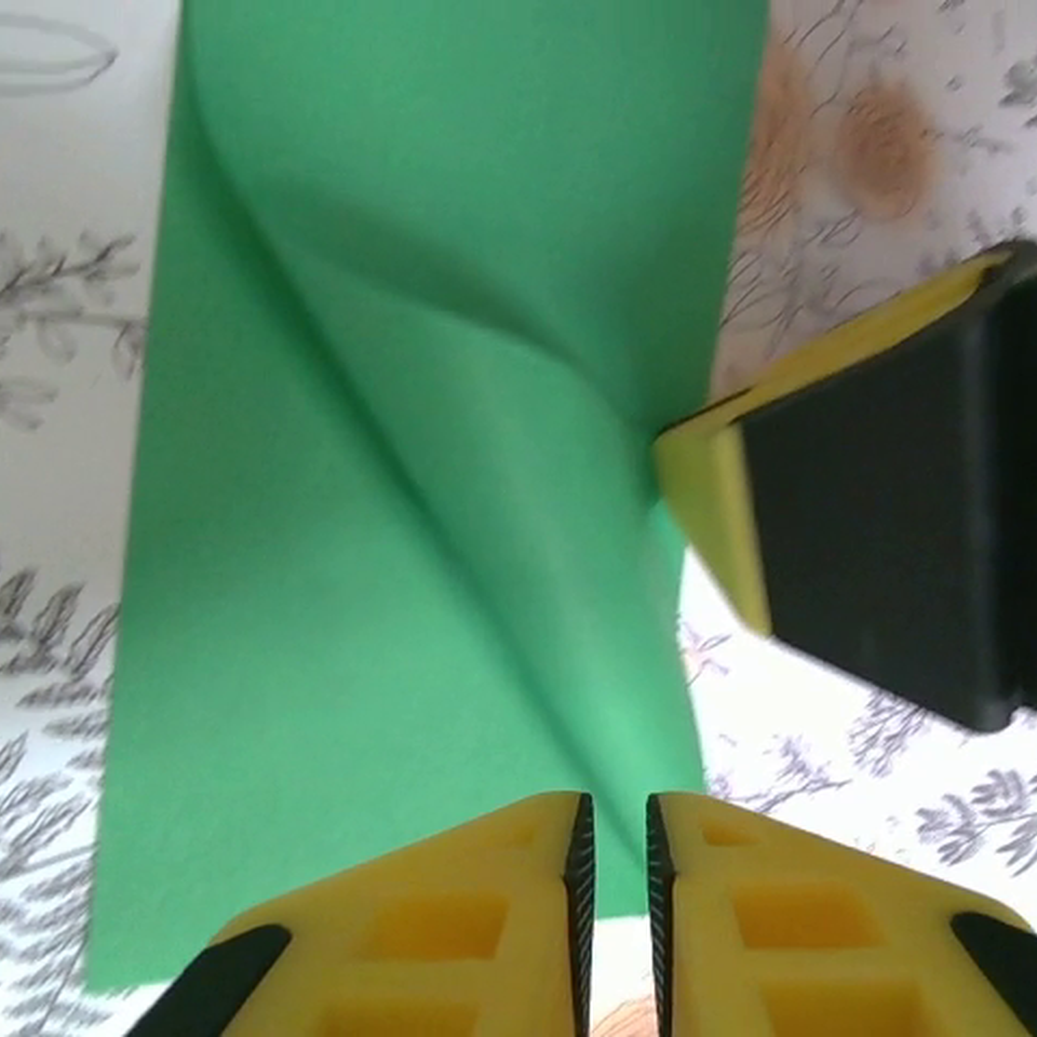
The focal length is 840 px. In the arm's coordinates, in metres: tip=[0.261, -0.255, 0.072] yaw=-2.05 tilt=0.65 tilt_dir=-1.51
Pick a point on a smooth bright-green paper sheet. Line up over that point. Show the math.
Smooth bright-green paper sheet: at (448, 217)
Where the gripper would land: (433, 687)
Offset right in the image ≈ 0.006 m
Offset up in the image ≈ 0.076 m
Image right, in the arm's axes = (cos(yaw), sin(yaw)) = (cos(-2.05), sin(-2.05)) = (-0.461, -0.887)
Image up, in the arm's axes = (-sin(yaw), cos(yaw)) = (0.887, -0.461)
Move = offset right × image right + offset up × image up = 0.006 × (-0.461, -0.887) + 0.076 × (0.887, -0.461) = (0.065, -0.040) m
Goal = tip + move = (0.261, -0.255) + (0.065, -0.040) = (0.326, -0.295) m
Length of the move = √(0.065² + (-0.040)²) = 0.076 m
Lined up to begin with (within 0.02 m)? 0.076 ≥ 0.02, so no
